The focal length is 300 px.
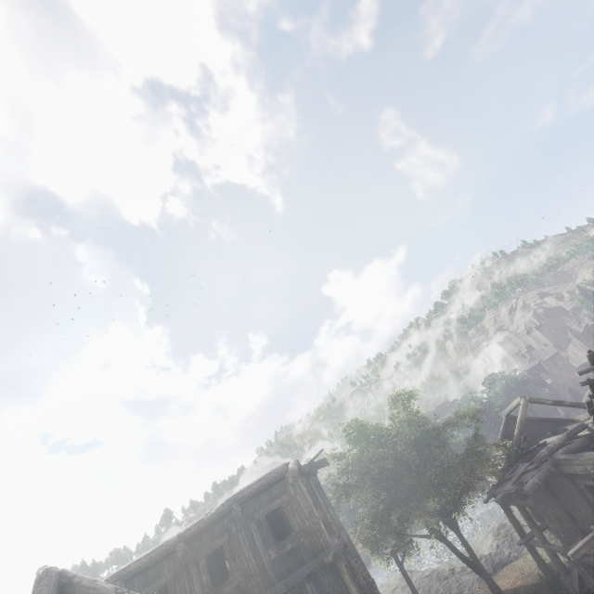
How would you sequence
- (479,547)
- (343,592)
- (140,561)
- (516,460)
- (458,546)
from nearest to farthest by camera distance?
1. (343,592)
2. (140,561)
3. (516,460)
4. (479,547)
5. (458,546)

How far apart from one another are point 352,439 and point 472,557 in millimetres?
10254

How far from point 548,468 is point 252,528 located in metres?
16.0

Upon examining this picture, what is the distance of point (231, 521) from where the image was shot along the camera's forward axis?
10492mm

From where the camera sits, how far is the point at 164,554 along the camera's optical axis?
10.3m

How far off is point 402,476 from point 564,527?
903 cm

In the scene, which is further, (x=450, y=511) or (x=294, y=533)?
(x=450, y=511)

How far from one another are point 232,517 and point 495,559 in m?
25.2

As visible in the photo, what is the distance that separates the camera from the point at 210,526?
34.6 feet

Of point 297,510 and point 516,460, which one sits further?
point 516,460

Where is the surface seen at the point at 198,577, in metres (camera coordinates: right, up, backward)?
(-3.29, -9.35, -9.89)

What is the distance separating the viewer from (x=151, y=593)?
1005cm

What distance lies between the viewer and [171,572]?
32.9 feet

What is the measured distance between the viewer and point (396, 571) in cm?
3925

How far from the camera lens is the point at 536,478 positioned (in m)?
15.8

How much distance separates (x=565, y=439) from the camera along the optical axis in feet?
60.9

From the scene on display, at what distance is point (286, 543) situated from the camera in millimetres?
9930

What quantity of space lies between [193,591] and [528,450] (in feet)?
78.4

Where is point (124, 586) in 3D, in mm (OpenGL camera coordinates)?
(-5801, -9742, -10008)

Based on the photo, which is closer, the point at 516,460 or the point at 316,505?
the point at 316,505

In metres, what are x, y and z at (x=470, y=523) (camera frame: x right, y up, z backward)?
(23.08, -30.25, -39.59)

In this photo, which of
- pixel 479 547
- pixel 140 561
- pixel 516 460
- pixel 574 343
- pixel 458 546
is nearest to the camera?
pixel 140 561

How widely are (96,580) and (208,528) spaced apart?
474cm
